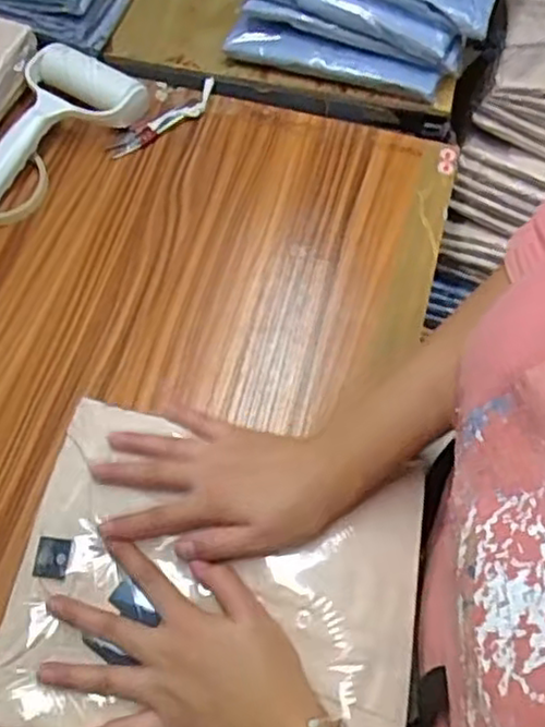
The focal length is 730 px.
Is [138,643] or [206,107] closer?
[138,643]

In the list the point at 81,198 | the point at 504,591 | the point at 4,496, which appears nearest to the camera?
the point at 504,591

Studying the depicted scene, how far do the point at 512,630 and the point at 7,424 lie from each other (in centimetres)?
41.5

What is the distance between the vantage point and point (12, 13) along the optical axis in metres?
0.671

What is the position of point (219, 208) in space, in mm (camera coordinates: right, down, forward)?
(-48, -140, 645)

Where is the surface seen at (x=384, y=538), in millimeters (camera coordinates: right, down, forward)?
(71, 111, 485)

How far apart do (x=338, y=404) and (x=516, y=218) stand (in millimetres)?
380

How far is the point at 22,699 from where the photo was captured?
45.5 centimetres

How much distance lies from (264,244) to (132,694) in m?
0.359

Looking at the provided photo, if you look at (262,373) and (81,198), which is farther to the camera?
(81,198)

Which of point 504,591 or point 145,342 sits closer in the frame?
point 504,591

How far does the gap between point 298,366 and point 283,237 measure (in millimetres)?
128

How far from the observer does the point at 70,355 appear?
0.581 m

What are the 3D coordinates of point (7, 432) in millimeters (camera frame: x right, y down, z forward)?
(-202, 51, 551)

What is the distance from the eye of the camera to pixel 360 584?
1.562 ft

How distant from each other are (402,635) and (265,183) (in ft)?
1.288

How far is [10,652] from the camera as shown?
1.521ft

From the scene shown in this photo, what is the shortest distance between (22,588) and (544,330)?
36.7 cm

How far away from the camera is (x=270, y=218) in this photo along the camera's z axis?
0.644m

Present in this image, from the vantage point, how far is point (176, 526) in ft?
1.567

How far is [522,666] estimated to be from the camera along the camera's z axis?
0.238 metres

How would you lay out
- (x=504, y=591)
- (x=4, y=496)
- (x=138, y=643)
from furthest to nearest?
(x=4, y=496)
(x=138, y=643)
(x=504, y=591)

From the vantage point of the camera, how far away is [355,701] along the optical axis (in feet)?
1.488
